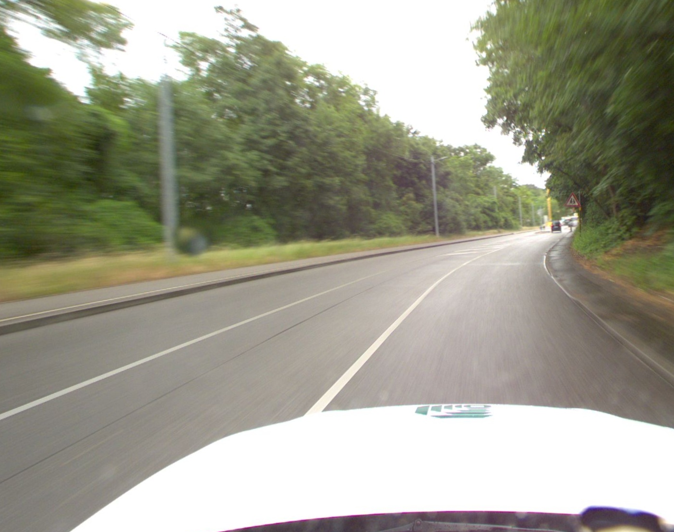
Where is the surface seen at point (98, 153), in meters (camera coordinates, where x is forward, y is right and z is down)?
(23.38, -10.12, -5.02)

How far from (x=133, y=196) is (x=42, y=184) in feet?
27.2

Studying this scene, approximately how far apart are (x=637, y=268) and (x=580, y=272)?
3858mm

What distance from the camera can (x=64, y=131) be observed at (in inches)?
714

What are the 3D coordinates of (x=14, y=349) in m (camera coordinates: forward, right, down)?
(7.51, -4.11, 1.06)

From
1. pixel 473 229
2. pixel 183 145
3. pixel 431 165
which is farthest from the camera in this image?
pixel 473 229

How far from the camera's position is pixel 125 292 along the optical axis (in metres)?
13.0

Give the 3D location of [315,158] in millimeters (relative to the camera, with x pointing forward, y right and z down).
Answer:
(35247, -1280, -7926)

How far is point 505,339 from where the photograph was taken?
6242 millimetres

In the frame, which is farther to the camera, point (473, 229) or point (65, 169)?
point (473, 229)

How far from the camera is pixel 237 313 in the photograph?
31.4 feet

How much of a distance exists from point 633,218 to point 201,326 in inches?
631

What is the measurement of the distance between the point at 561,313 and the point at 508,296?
2.25m

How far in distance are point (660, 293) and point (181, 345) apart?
7.97 meters

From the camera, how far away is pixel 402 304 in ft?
31.5

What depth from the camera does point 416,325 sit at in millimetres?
7531

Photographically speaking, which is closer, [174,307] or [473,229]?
[174,307]

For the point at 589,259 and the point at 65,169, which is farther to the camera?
the point at 65,169

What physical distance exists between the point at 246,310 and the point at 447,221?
140ft

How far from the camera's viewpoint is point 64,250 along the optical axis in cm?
1849

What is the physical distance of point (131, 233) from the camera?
879 inches

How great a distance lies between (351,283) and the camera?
1352 centimetres

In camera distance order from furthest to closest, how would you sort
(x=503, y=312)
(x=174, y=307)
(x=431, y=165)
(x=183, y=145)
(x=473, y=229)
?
(x=473, y=229), (x=431, y=165), (x=183, y=145), (x=174, y=307), (x=503, y=312)
